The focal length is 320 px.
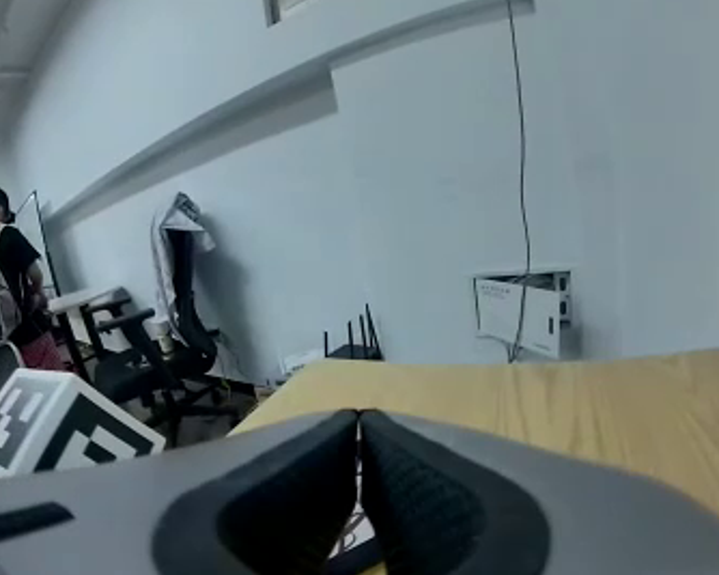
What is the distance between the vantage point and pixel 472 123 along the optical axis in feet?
2.65

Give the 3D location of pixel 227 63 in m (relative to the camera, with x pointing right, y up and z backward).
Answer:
(-0.513, 0.848, -1.020)

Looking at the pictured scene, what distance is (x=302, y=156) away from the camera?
115.6 cm

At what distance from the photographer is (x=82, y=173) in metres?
1.72

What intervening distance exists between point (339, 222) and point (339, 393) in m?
0.86

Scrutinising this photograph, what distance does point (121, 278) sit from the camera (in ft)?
6.74

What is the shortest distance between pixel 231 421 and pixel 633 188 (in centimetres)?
179.5

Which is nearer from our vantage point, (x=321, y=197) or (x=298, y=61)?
(x=298, y=61)

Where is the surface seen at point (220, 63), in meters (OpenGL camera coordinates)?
(-0.547, 0.862, -1.032)

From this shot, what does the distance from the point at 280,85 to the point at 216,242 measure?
31.69 inches

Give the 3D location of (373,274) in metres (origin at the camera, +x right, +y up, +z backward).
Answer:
(0.047, 0.043, -1.097)

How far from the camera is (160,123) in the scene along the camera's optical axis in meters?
1.26

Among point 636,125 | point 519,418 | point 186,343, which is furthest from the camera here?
point 186,343

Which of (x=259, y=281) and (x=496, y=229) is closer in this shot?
(x=496, y=229)

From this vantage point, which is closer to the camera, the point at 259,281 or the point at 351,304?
the point at 351,304

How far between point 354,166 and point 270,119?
1.542 ft

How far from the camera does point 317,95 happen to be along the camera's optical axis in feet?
3.46

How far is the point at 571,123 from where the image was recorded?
689mm

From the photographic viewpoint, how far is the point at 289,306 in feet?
4.62

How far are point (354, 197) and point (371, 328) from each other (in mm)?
476

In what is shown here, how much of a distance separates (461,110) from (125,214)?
6.802 feet

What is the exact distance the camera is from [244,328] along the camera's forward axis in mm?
1583

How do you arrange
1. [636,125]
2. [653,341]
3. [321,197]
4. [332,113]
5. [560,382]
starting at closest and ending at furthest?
[560,382] → [636,125] → [653,341] → [332,113] → [321,197]
